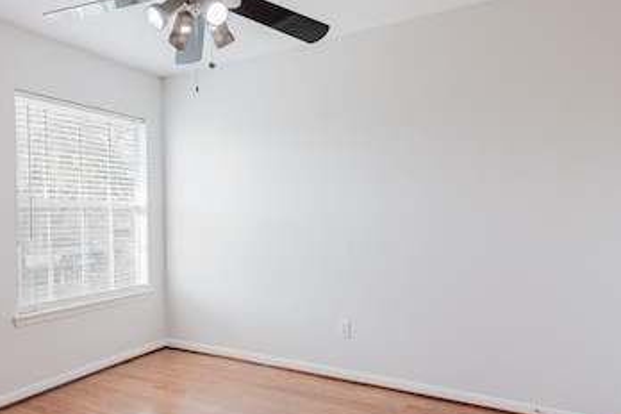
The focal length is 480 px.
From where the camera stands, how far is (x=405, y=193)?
3.37 meters

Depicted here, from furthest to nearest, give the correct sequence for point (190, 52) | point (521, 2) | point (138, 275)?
point (138, 275), point (521, 2), point (190, 52)

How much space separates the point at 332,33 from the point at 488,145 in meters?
1.32

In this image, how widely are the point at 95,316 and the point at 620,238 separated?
3.48 m

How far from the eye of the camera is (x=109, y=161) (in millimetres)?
3757

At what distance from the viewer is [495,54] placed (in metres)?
3.11

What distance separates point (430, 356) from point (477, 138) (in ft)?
4.74

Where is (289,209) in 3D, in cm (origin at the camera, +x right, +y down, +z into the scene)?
(-19, 2, 377)

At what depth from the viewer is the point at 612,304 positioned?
290 centimetres

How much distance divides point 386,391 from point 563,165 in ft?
5.96

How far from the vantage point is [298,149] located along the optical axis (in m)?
3.72

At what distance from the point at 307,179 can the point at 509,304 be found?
1565 mm

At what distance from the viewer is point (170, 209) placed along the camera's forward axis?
14.0 ft

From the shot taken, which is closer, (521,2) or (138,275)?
(521,2)

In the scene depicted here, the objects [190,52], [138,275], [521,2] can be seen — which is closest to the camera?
[190,52]

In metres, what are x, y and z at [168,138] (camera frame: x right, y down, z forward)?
(-1.34, -0.64, 4.26)

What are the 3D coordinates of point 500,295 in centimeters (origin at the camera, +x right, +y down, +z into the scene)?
(113, 53, 314)

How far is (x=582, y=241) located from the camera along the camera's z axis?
295 centimetres

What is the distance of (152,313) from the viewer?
4156 millimetres

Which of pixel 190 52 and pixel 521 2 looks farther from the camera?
pixel 521 2

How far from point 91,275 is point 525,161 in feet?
10.3

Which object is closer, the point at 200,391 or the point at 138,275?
the point at 200,391

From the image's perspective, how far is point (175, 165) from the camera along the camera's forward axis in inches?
167
